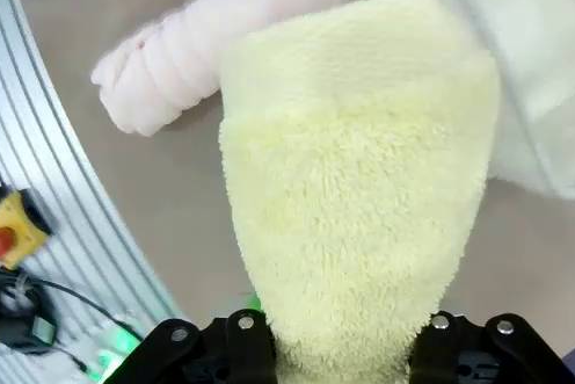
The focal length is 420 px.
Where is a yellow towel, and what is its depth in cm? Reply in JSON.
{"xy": [357, 197], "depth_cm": 9.1}
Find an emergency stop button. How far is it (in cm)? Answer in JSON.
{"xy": [9, 226], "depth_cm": 41.3}
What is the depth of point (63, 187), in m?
0.477
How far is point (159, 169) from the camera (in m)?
0.349
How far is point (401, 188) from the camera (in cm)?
9.2
